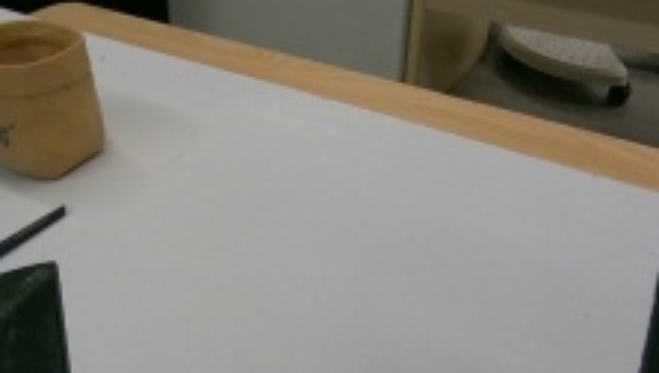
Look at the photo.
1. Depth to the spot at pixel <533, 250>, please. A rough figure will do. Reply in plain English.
I'd say 35 centimeters.
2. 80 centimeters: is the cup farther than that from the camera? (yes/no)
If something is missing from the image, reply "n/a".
No
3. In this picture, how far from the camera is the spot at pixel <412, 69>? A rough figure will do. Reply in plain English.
Roughly 163 centimeters from the viewpoint.
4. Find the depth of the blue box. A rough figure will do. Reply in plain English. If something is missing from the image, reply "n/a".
n/a
